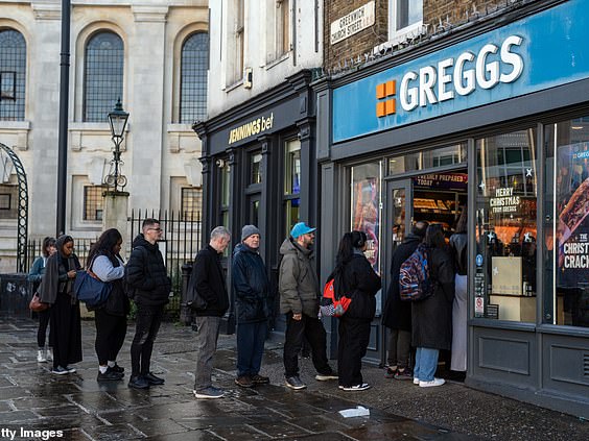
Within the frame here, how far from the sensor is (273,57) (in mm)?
14634

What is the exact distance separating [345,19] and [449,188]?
10.1 feet

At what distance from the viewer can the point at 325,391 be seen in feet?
30.7

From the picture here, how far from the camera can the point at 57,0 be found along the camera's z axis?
31175 millimetres

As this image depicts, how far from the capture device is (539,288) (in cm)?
840

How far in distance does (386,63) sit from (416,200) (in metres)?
1.85

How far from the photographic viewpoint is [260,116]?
14.8 m

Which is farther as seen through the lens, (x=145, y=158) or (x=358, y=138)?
(x=145, y=158)

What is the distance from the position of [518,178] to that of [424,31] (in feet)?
8.31

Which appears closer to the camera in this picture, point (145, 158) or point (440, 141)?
point (440, 141)

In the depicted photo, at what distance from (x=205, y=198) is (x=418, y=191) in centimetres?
804

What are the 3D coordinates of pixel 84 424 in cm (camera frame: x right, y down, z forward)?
(-192, 186, 752)

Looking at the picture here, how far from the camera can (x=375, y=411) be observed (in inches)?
323

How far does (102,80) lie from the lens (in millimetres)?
31372

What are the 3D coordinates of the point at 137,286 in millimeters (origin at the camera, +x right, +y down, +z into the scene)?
(-1775, 743, 9327)

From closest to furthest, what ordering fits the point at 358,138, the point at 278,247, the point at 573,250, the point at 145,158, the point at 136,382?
1. the point at 573,250
2. the point at 136,382
3. the point at 358,138
4. the point at 278,247
5. the point at 145,158

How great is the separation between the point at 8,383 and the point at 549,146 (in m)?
6.71

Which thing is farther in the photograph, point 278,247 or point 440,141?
point 278,247

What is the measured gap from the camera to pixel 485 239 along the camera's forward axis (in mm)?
9343

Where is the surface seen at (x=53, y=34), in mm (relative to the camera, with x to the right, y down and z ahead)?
(-9055, -6993, 31082)

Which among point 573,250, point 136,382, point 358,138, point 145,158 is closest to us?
point 573,250

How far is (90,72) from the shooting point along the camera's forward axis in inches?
1235

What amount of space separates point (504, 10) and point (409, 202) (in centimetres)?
291
